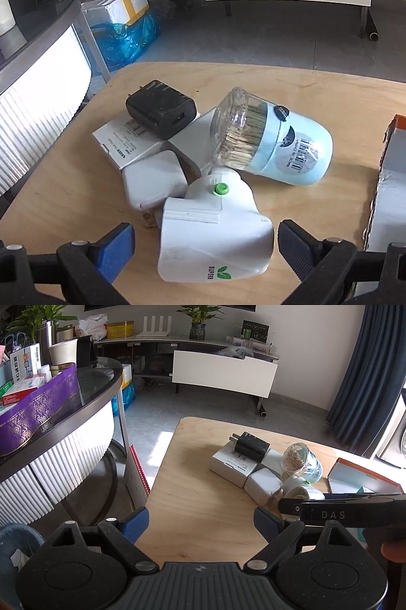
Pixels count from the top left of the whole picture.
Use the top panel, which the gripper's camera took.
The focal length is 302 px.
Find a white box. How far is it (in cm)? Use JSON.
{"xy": [123, 140], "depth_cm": 22.6}
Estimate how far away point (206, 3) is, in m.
1.423
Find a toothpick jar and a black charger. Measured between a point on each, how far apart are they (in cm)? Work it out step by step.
Toothpick jar: at (268, 140), depth ≈ 16.5 cm
Black charger: at (160, 108), depth ≈ 21.1 cm
Gap across the image ≈ 7.2 cm
Depth gap = 21.1 - 16.5 = 4.6 cm
Distance = √(gap across the image² + depth gap²) = √(7.2² + 4.6²) = 8.5 cm
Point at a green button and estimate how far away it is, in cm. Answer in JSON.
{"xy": [222, 188], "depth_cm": 15.6}
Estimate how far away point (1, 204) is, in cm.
50.8
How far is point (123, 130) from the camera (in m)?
0.234
